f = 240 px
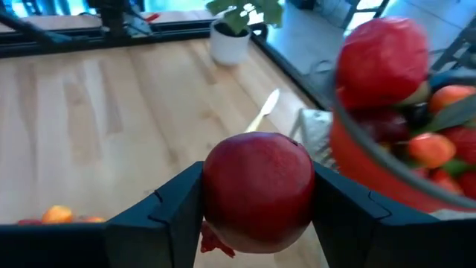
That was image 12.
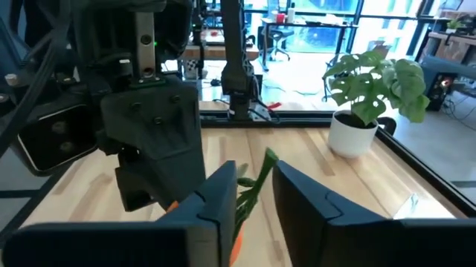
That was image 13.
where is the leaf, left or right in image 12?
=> right
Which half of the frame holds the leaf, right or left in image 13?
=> right
